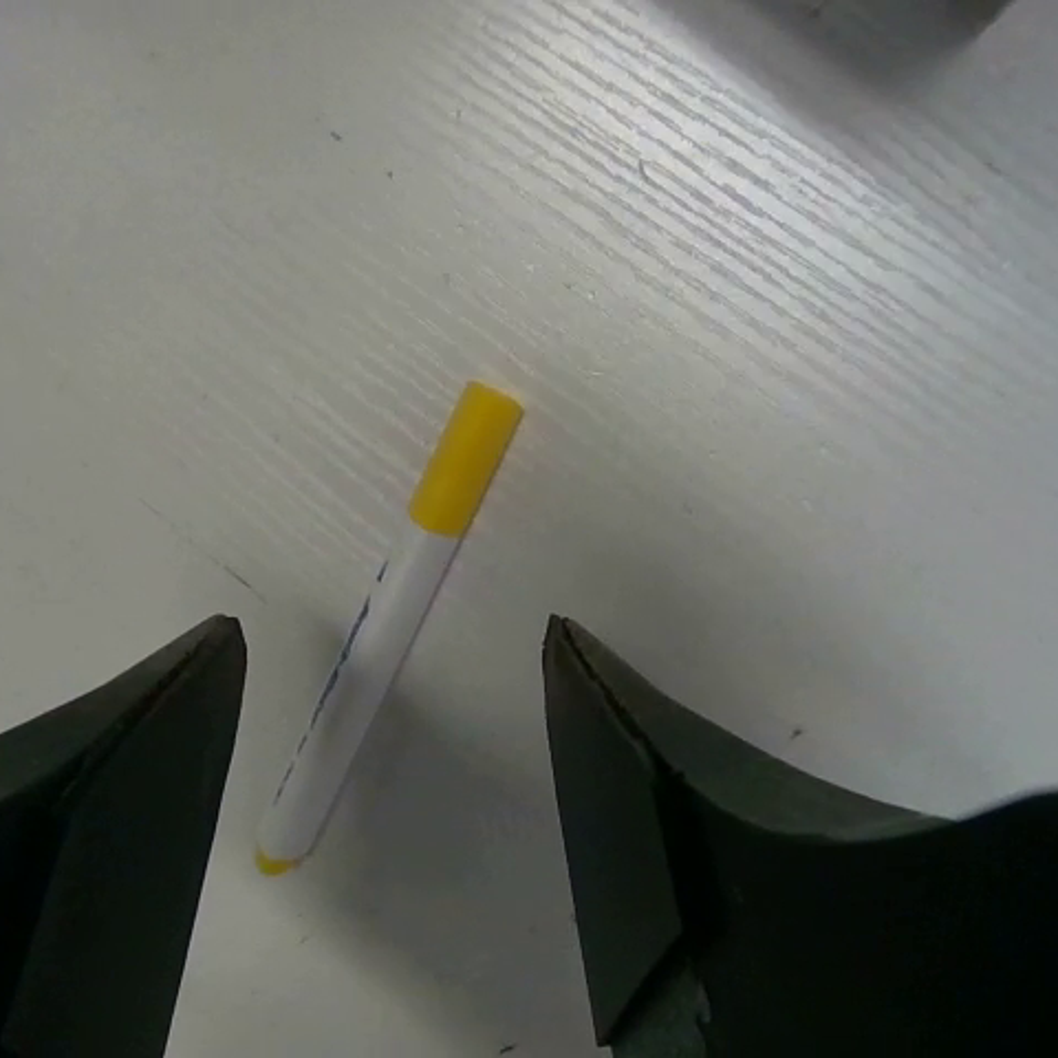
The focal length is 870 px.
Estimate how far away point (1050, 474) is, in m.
0.154
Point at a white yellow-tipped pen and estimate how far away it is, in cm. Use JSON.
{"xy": [455, 483], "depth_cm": 17.7}
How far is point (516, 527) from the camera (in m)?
0.180
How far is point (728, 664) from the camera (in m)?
0.174
